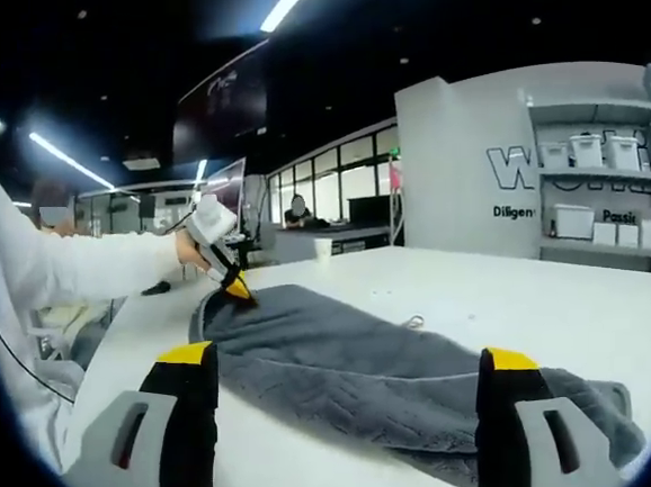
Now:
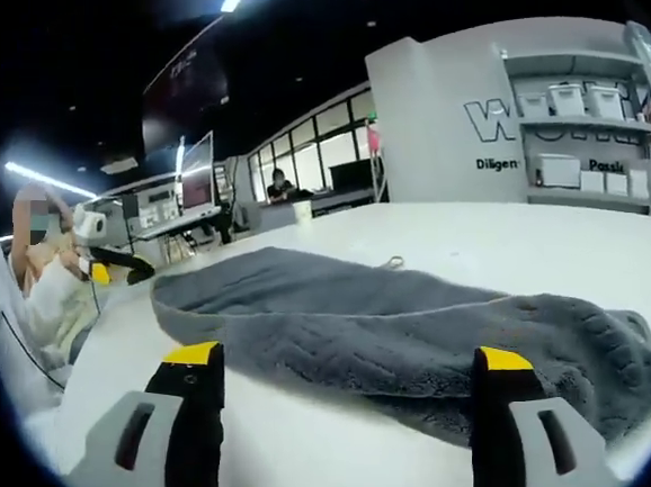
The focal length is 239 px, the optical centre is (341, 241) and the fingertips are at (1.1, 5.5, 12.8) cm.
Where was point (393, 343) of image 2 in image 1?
[417, 407]
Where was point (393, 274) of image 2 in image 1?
[414, 335]
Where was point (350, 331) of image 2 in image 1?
[381, 393]
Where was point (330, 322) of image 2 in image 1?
[363, 382]
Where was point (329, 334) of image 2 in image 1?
[365, 396]
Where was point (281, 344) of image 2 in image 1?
[320, 399]
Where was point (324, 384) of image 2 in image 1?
[358, 437]
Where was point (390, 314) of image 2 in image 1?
[412, 377]
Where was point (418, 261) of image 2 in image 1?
[435, 320]
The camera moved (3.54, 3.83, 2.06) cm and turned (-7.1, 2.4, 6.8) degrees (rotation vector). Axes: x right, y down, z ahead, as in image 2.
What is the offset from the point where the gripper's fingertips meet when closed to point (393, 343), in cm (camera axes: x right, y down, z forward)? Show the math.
Match in image 1: (417, 407)
Lens distortion: too large to triangulate
Depth by eye ≈ 16.3 cm
Right of the camera ≈ 3.9 cm
Down from the camera ≈ 7.6 cm
From the fingertips = (right, down, depth) − fingertips = (3.9, 7.6, 16.3) − (1.1, 5.5, 12.8) = (2.8, 2.1, 3.5) cm
Between the fingers? no
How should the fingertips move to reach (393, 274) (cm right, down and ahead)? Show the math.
Match in image 1: (414, 335)
Lens distortion: too large to triangulate
Depth by eye ≈ 31.1 cm
Right of the camera ≈ 7.0 cm
Down from the camera ≈ 4.4 cm
From the fingertips = (right, down, depth) − fingertips = (7.0, 4.4, 31.1) − (1.1, 5.5, 12.8) = (5.9, -1.1, 18.3) cm
Between the fingers? no
